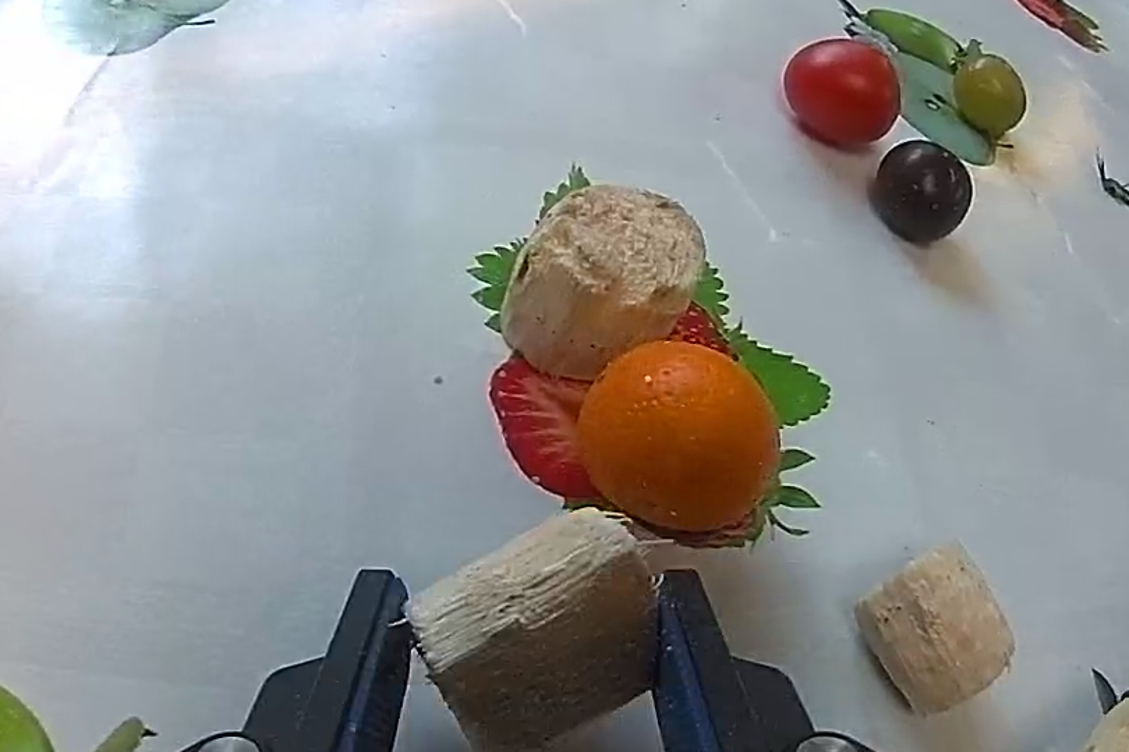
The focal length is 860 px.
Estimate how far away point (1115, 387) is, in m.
0.208
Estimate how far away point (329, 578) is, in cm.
14.1
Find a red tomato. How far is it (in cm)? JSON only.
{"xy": [842, 91], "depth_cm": 21.8}
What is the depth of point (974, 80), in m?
0.253
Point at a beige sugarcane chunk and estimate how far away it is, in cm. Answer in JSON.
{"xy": [533, 638], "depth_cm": 10.3}
